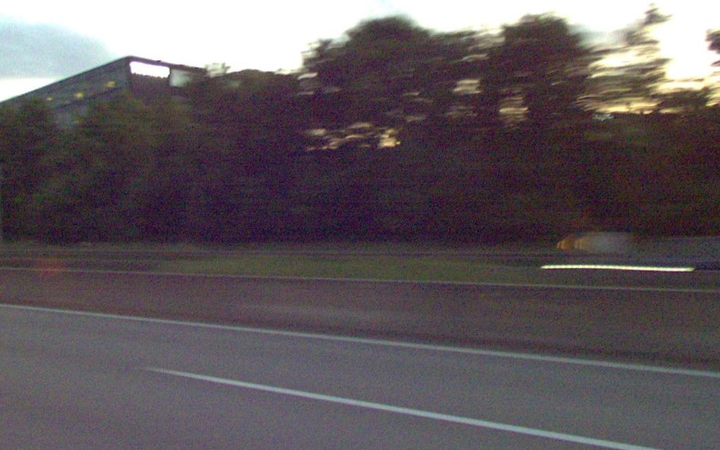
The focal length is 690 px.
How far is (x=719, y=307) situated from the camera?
8841mm

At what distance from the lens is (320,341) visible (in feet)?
33.8

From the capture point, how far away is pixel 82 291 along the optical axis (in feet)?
49.4

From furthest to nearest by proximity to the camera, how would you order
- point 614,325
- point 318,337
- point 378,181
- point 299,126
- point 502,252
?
point 299,126, point 378,181, point 502,252, point 318,337, point 614,325

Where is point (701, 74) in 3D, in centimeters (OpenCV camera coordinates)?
(1822, -791, 4166)

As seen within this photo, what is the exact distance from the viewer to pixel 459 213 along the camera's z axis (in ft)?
125

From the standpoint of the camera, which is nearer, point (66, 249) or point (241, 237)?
point (241, 237)

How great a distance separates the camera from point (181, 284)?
43.9 ft

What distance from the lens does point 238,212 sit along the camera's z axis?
158 ft

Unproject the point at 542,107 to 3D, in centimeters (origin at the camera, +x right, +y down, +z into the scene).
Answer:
(870, -556, 3601)

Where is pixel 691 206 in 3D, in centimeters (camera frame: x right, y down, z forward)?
(1438, -77, 3362)

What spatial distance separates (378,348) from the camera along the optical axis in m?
9.61

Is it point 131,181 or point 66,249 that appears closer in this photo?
point 131,181

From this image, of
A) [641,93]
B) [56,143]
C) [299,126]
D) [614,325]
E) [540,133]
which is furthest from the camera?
[56,143]

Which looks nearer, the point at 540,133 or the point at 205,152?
the point at 540,133

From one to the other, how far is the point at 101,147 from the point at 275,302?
55384 millimetres

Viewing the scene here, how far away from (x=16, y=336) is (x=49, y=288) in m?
5.61

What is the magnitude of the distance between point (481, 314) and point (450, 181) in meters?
28.4

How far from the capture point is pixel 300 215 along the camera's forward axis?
4326cm

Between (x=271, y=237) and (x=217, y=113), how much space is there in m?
9.40

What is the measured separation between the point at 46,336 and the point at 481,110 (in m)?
33.6

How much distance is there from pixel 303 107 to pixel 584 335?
35.4m

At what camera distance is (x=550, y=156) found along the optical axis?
37060 mm
